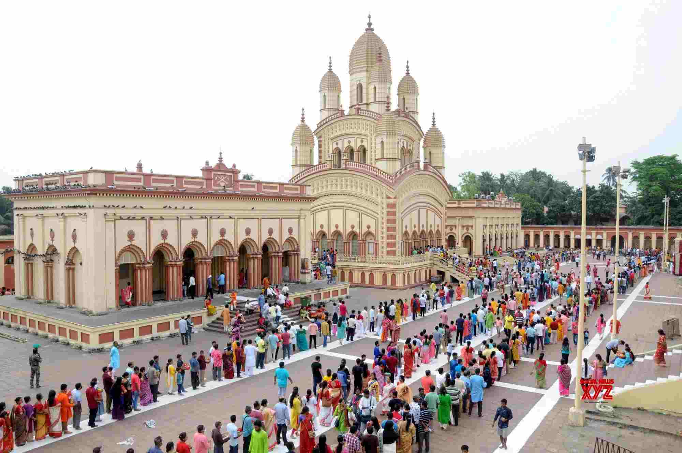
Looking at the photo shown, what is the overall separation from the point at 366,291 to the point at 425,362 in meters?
15.9

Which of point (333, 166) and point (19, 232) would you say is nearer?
point (19, 232)

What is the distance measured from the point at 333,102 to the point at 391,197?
12068mm

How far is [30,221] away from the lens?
2453 cm

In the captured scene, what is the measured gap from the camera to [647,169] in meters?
67.1

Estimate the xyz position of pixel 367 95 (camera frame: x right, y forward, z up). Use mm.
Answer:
(2074, 40375, 10399)

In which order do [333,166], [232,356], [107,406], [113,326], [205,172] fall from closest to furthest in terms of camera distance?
[107,406]
[232,356]
[113,326]
[205,172]
[333,166]

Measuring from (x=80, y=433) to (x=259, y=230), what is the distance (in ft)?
53.5

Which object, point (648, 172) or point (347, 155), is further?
point (648, 172)

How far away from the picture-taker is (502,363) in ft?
50.8

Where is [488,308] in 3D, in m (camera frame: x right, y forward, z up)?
(6.37, 21.89, -3.54)

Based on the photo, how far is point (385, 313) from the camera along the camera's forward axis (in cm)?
2198

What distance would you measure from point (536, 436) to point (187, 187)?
18528 mm

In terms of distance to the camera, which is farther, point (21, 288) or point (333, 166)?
point (333, 166)

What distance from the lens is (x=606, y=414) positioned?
13258 millimetres

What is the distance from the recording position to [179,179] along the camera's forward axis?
944 inches

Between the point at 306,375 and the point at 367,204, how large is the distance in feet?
69.1

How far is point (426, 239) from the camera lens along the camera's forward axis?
4028 centimetres

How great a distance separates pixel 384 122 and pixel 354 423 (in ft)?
92.0

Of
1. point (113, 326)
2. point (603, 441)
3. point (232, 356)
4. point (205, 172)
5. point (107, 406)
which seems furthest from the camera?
point (205, 172)

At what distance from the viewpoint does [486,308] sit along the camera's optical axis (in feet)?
74.9

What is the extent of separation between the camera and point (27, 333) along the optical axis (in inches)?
845

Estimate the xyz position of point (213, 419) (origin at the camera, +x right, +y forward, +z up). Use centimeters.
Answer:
(-316, 1259, -479)
